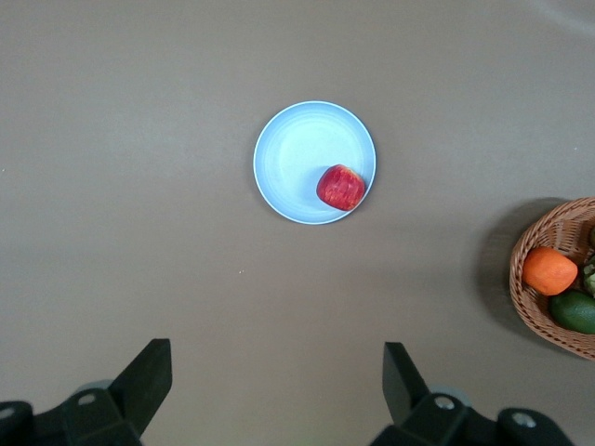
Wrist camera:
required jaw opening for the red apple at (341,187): 0.07 m.
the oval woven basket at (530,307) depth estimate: 0.60 m.
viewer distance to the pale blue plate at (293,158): 0.60 m.
